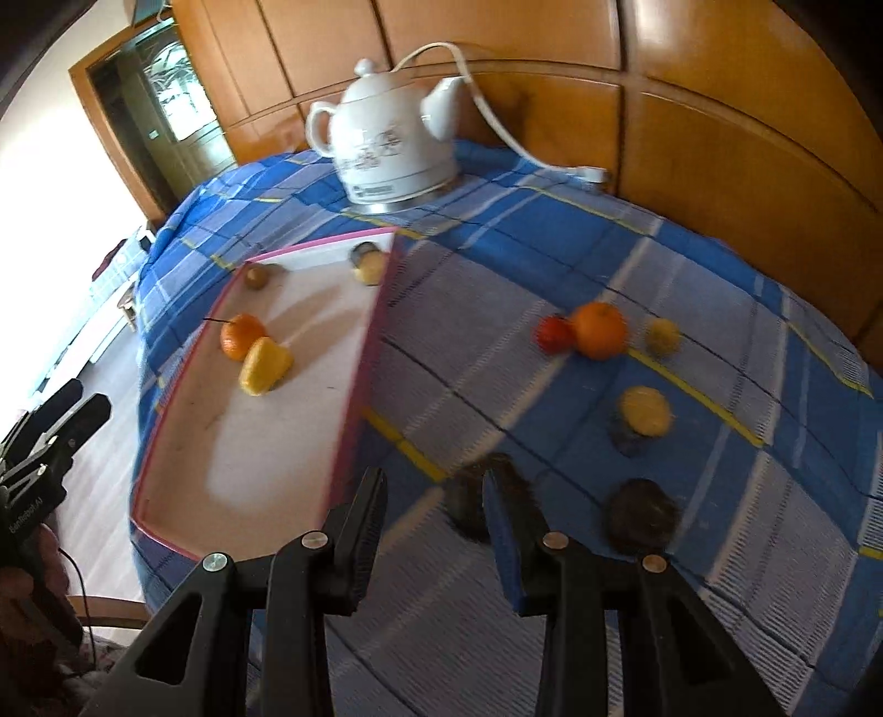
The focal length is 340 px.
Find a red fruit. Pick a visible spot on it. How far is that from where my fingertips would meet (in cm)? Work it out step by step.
Where the fingertips would meet: at (437, 478), depth ≈ 12.9 cm
Red fruit: at (554, 333), depth ≈ 21.2 cm
Forward = object depth - fingertip depth = 21.2 - 12.9 = 8.3 cm
Right of the fingertips ≈ 7.8 cm
Down from the fingertips ≈ -7.0 cm
Total distance = sqrt(forward^2 + right^2 + down^2) = sqrt(8.3^2 + 7.8^2 + (-7.0)^2) = 13.4 cm
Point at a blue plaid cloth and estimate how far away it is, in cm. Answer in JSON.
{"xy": [496, 265], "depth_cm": 27.8}
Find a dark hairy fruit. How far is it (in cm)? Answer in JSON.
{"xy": [643, 515], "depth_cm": 14.0}
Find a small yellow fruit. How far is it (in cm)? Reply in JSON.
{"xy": [662, 336], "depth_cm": 19.7}
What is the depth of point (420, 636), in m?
0.143
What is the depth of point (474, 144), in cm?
42.9
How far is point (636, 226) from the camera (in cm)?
28.5
